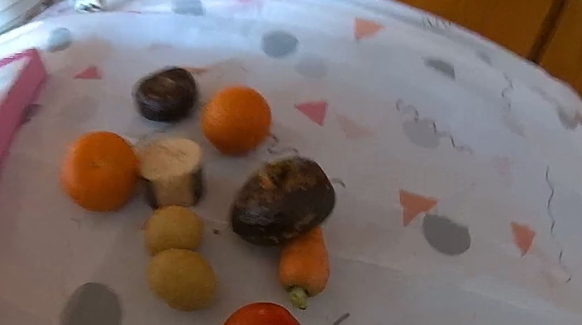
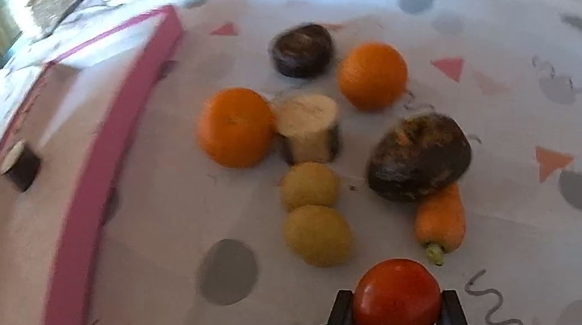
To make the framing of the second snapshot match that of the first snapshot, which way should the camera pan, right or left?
right

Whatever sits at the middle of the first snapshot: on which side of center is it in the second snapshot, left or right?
right

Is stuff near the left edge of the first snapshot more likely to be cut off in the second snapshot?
no

